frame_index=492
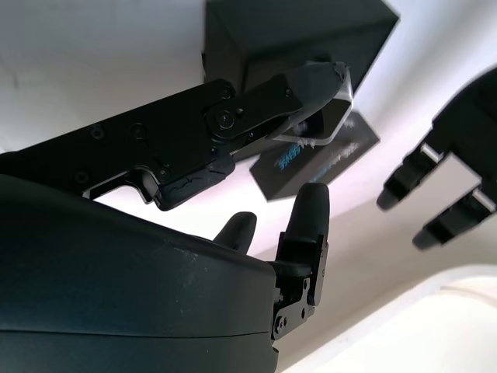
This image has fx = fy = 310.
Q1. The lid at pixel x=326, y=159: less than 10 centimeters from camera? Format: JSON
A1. {"estimate": false}

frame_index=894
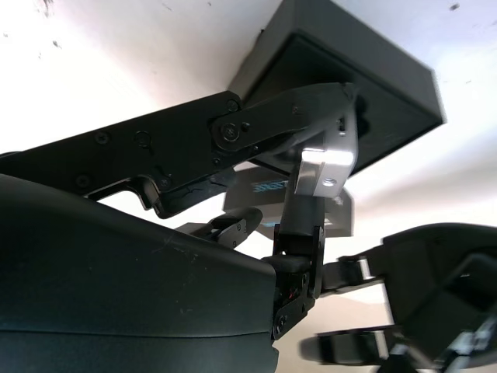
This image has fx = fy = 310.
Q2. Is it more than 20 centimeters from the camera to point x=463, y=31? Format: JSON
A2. {"estimate": false}

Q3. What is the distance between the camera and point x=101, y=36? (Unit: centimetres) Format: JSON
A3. {"estimate_cm": 16.3}

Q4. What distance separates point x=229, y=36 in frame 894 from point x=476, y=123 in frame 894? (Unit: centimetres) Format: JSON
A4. {"estimate_cm": 15.1}

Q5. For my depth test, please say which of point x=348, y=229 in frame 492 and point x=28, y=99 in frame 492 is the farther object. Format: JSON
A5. {"estimate": "point x=348, y=229 in frame 492"}

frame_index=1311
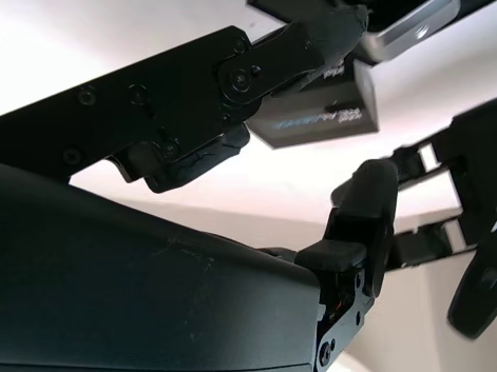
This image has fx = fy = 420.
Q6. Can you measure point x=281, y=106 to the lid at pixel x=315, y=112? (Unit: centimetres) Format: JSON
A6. {"estimate_cm": 2.5}

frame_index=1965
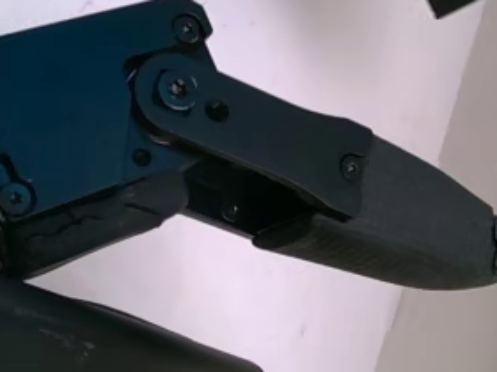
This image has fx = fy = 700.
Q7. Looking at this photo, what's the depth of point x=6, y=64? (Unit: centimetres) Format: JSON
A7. {"estimate_cm": 8.0}

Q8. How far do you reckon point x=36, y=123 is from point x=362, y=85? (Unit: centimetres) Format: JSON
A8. {"estimate_cm": 52.0}

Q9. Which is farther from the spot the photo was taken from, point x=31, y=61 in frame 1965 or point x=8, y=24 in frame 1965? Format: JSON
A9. {"estimate": "point x=8, y=24 in frame 1965"}

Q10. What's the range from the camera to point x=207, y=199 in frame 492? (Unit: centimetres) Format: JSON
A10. {"estimate_cm": 31.7}

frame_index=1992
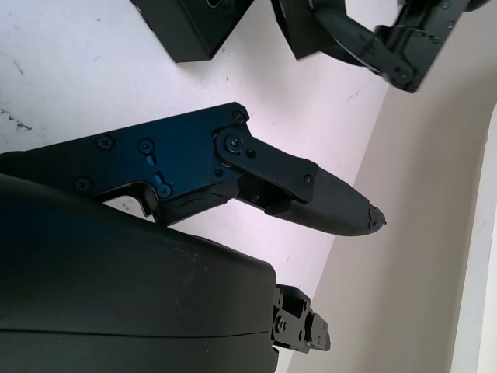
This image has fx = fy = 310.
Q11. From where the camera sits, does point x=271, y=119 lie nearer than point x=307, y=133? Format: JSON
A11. {"estimate": true}

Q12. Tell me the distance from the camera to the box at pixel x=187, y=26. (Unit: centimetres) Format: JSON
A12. {"estimate_cm": 19.7}

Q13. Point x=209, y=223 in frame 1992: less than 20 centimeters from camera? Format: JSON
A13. {"estimate": false}

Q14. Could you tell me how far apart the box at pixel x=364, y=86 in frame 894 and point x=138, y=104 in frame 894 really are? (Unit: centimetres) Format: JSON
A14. {"estimate_cm": 15.4}

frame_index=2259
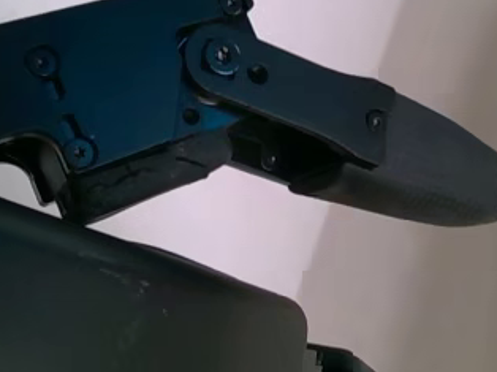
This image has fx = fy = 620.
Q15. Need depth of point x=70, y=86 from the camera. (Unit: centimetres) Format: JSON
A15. {"estimate_cm": 8.0}

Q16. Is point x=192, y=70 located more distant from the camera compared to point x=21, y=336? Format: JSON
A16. {"estimate": true}

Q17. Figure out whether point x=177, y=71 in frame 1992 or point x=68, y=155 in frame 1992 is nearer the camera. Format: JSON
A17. {"estimate": "point x=68, y=155 in frame 1992"}

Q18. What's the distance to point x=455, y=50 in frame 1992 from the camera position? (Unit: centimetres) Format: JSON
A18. {"estimate_cm": 92.2}

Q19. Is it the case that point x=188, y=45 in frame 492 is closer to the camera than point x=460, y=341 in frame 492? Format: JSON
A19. {"estimate": true}

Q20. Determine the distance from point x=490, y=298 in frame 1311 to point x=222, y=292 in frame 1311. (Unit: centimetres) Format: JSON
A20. {"estimate_cm": 15.6}

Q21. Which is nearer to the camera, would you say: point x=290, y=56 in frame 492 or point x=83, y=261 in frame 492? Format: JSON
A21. {"estimate": "point x=83, y=261 in frame 492"}

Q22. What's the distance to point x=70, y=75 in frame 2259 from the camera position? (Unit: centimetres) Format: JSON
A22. {"estimate_cm": 8.0}

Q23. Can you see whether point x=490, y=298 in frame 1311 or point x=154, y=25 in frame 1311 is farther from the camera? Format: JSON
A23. {"estimate": "point x=154, y=25 in frame 1311"}

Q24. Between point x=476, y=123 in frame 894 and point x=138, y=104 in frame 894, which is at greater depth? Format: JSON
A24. {"estimate": "point x=138, y=104 in frame 894"}

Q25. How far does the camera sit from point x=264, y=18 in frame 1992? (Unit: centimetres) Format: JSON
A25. {"estimate_cm": 32.7}

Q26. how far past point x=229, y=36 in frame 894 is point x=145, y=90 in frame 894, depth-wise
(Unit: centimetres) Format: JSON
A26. {"estimate_cm": 4.5}

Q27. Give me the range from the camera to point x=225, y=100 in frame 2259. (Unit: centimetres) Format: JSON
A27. {"estimate_cm": 8.8}

